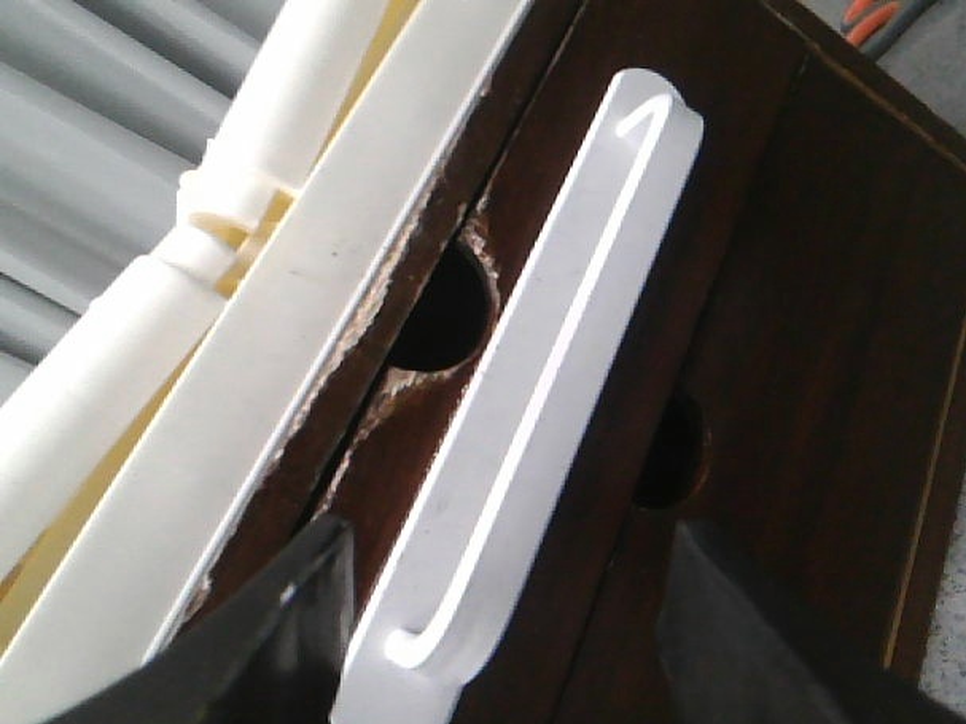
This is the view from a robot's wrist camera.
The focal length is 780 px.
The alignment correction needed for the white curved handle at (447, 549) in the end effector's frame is 13 millimeters left and 37 millimeters down.
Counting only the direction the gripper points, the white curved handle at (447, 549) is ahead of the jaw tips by 59 millimeters.
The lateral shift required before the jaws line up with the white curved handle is 13 millimeters left.
